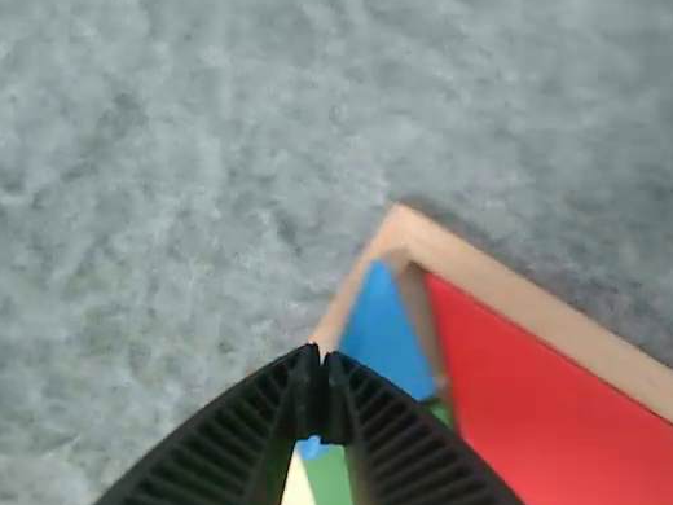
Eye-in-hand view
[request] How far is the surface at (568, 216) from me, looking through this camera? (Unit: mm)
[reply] 136 millimetres.
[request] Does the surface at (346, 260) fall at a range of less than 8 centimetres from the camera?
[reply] No.
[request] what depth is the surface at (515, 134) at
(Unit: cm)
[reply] 13.6 centimetres.
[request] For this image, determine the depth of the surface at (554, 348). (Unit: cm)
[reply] 13.0 centimetres.
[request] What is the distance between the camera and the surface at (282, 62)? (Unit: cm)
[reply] 14.1 centimetres.
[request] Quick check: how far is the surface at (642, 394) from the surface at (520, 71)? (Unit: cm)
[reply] 7.8 centimetres.
